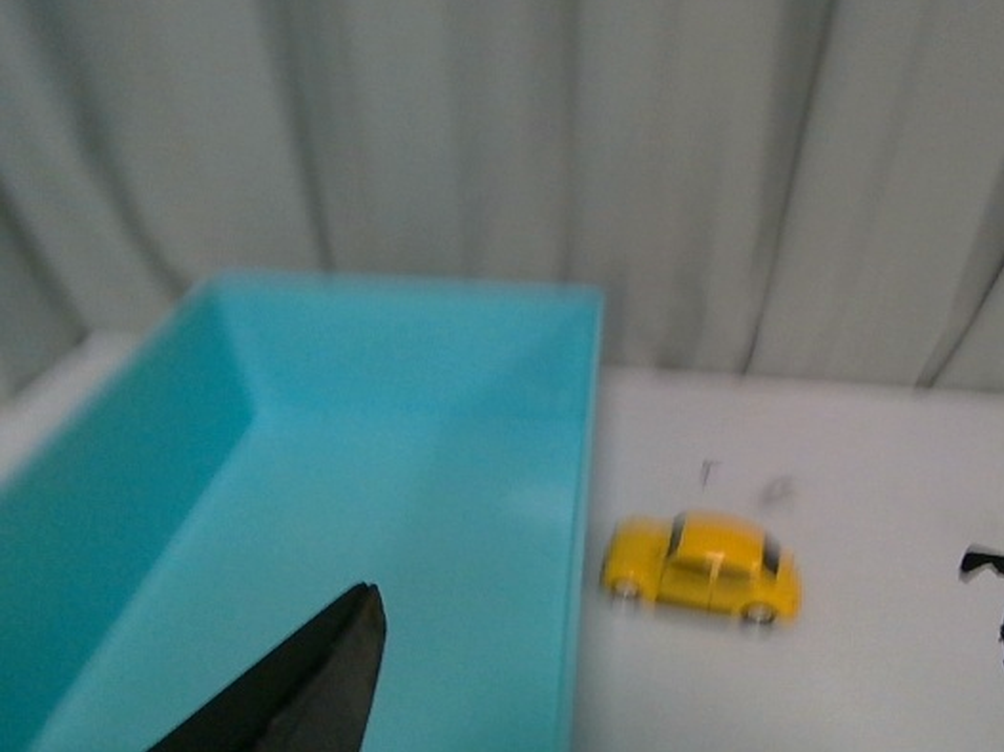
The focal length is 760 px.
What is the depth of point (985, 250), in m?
0.50
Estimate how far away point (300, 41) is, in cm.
43.0
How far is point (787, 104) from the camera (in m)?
0.44
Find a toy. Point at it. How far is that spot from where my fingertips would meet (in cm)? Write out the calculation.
Where the fingertips would meet: at (676, 589), depth ≈ 10.2 cm
Toy: at (711, 562), depth ≈ 38.3 cm
Forward = object depth - fingertip depth = 38.3 - 10.2 = 28.1 cm
Right of the fingertips ≈ 4.2 cm
Down from the fingertips ≈ 4.5 cm
Straight-line distance = √(forward² + right² + down²) = √(28.1² + 4.2² + 4.5²) = 28.8 cm
